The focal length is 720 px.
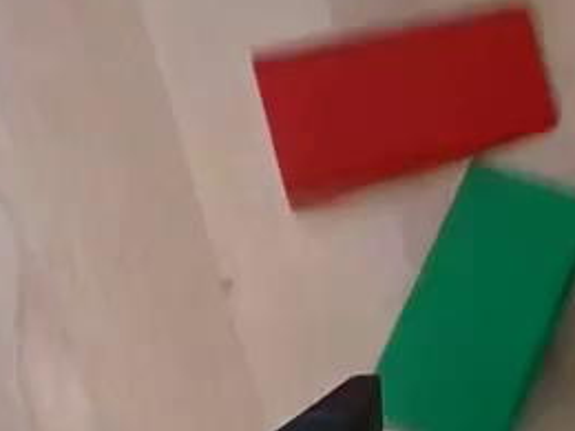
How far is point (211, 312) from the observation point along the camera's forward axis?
0.182 metres

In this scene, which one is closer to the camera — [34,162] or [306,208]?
[306,208]

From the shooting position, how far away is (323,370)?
16.8 centimetres

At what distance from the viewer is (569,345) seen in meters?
0.144

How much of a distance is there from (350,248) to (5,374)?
104mm

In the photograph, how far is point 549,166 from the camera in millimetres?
148

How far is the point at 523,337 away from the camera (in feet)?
0.440

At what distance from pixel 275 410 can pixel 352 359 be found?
0.078 ft

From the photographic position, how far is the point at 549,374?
14.5 cm

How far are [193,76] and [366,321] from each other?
2.89 inches

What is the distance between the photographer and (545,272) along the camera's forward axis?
5.39 inches

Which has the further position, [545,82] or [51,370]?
[51,370]

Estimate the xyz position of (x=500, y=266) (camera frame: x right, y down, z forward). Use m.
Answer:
(0.043, 0.010, 0.140)

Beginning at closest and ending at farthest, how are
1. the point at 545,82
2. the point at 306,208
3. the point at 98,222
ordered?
the point at 545,82 < the point at 306,208 < the point at 98,222

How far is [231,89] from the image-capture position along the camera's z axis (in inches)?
7.16

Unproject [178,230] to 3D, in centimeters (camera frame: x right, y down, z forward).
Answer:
(-2.6, 0.4, 18.7)

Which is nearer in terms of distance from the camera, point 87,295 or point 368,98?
point 368,98

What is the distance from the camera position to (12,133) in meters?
0.210

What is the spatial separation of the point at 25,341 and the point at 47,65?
7.2cm

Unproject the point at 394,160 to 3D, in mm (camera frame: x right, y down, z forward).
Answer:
(23, -12, 150)

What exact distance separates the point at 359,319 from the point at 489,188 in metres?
0.043

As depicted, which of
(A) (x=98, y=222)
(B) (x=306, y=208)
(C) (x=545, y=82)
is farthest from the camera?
(A) (x=98, y=222)

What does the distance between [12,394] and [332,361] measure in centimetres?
9.3
